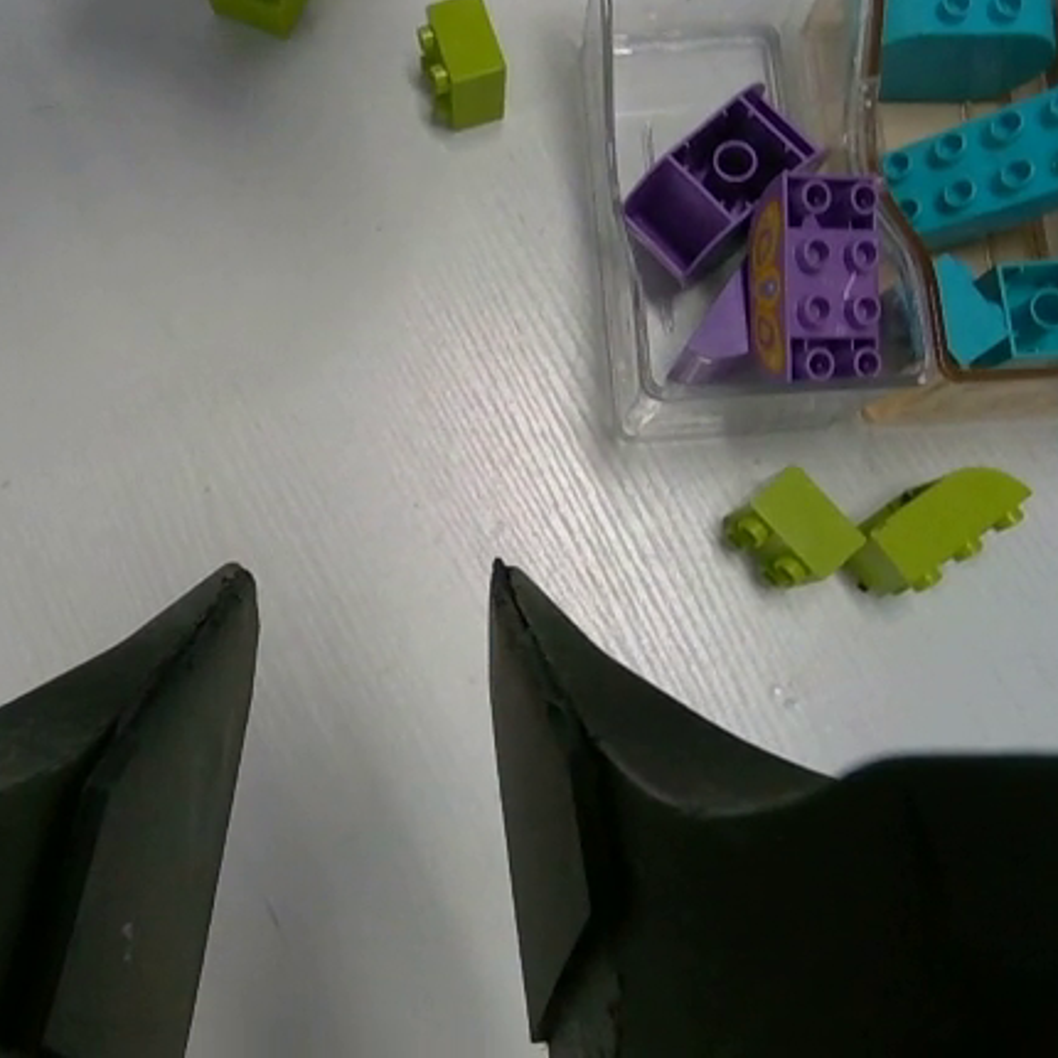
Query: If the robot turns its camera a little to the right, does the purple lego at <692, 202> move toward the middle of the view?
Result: Yes.
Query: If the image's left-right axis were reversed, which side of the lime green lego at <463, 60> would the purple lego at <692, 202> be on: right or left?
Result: Left.
